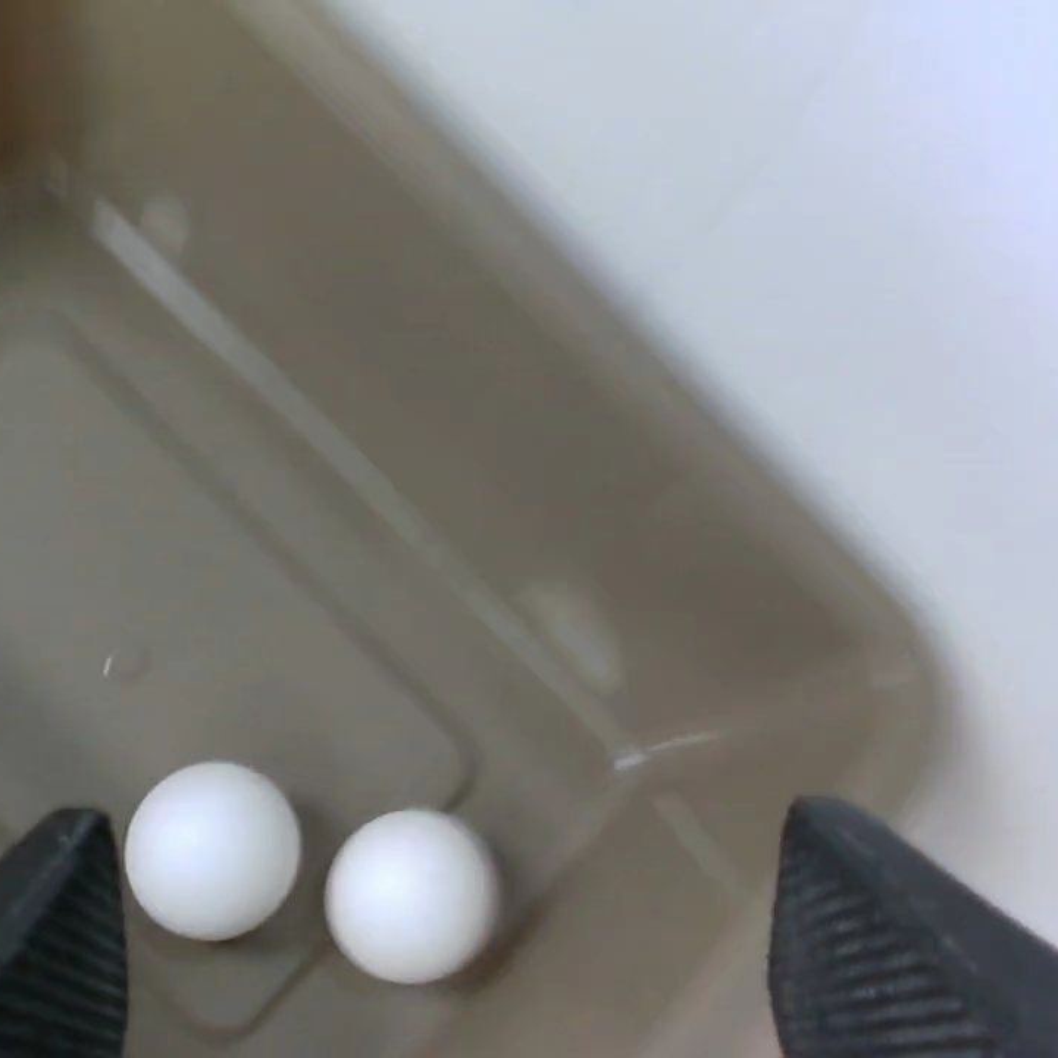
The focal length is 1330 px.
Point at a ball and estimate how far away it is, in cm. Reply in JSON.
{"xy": [212, 839], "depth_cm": 28.9}
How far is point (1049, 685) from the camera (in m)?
0.303
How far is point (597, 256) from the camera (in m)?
0.321
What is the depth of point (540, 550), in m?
0.369
